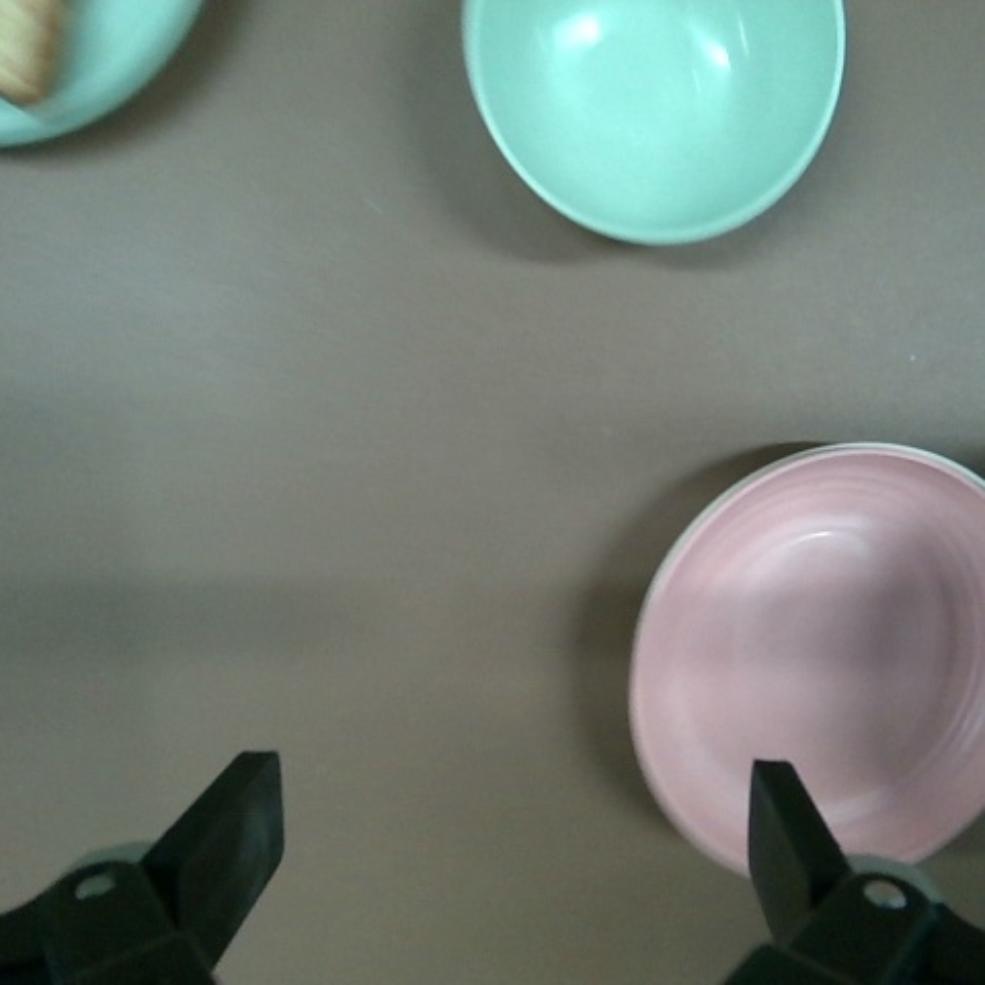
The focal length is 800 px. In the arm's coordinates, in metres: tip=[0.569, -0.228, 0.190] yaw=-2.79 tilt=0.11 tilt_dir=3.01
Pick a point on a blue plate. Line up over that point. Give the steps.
Blue plate: pixel (120, 42)
Spot straight below the gripper: (502, 581)
Error right in the image ≈ -0.137 m
Error up in the image ≈ 0.215 m
Image right, in the arm's axes = (cos(yaw), sin(yaw)) = (cos(-2.79), sin(-2.79)) = (-0.939, -0.344)
Image up, in the arm's axes = (-sin(yaw), cos(yaw)) = (0.344, -0.939)
Move = error right · image right + error up · image up = -0.137 · (-0.939, -0.344) + 0.215 · (0.344, -0.939) = (0.203, -0.155) m
Goal = tip + move = (0.569, -0.228) + (0.203, -0.155) = (0.772, -0.383) m
Length of the move = √(0.203² + (-0.155)²) = 0.255 m
Lined up to begin with (within 0.02 m)? 0.255 ≥ 0.02, so no
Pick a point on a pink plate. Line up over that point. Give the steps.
Pink plate: pixel (850, 624)
Spot straight below the gripper: (502, 581)
Error right in the image ≈ 0.157 m
Error up in the image ≈ -0.024 m
Image right, in the arm's axes = (cos(yaw), sin(yaw)) = (cos(-2.79), sin(-2.79)) = (-0.939, -0.344)
Image up, in the arm's axes = (-sin(yaw), cos(yaw)) = (0.344, -0.939)
Move = error right · image right + error up · image up = 0.157 · (-0.939, -0.344) + (-0.024) · (0.344, -0.939) = (-0.156, -0.031) m
Goal = tip + move = (0.569, -0.228) + (-0.156, -0.031) = (0.413, -0.259) m
Length of the move = √((-0.156)² + (-0.031)²) = 0.159 m
Lined up to begin with (within 0.02 m)? 0.159 ≥ 0.02, so no
